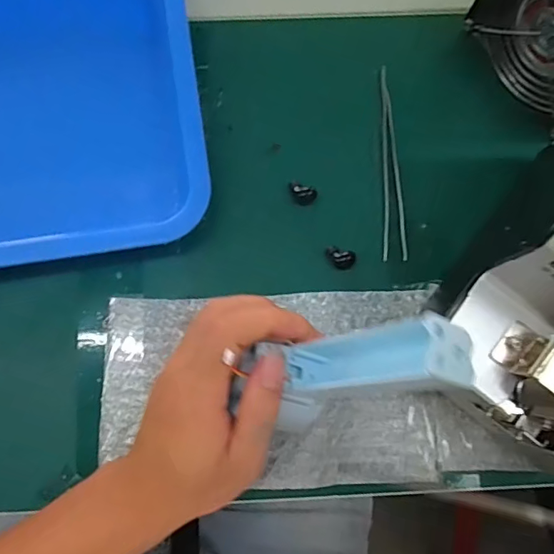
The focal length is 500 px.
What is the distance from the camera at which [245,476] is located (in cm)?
25.8

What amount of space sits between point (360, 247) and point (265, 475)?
0.165 metres

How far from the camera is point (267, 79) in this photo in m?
0.392

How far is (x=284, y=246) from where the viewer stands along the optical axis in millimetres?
358

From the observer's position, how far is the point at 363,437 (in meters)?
0.329

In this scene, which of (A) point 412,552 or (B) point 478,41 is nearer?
(B) point 478,41

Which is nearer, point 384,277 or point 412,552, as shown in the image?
point 384,277

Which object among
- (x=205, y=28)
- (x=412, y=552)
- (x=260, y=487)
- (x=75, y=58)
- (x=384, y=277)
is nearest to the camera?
(x=260, y=487)

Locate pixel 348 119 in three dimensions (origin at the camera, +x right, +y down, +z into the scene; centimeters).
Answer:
(5.3, -11.8, 37.6)

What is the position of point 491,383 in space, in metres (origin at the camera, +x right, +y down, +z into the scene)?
(0.112, 0.056, 0.263)

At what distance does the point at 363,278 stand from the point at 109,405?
0.192 m

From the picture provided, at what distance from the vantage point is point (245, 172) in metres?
0.361

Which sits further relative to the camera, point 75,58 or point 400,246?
point 75,58

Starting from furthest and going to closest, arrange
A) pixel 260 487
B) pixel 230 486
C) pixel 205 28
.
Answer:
1. pixel 205 28
2. pixel 260 487
3. pixel 230 486

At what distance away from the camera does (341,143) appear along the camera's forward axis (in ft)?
1.207

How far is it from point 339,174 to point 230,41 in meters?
0.140

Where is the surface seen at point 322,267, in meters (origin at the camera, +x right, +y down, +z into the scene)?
(0.032, -0.007, 0.355)

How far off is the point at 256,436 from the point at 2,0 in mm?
409

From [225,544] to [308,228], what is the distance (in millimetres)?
306

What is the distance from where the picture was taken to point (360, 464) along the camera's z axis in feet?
1.070

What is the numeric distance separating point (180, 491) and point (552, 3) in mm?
362

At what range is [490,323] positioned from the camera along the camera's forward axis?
0.266 metres

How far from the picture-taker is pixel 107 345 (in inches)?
13.31
